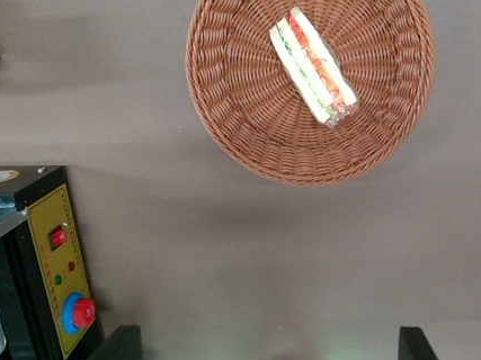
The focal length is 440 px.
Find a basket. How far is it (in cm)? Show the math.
Location: (238, 104)
Opposite edges: (186, 74), (432, 39)
Span in the image = sqrt((432 - 186)^2 + (74 - 39)^2) = 248 px
Real span ≈ 29.2 cm
Distance from the camera = focal length * real span / span in the image = 440 * 29.2 / 248 = 51.8 cm
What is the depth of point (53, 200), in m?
0.585
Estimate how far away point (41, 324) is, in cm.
56.6
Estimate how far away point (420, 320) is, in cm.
71.1
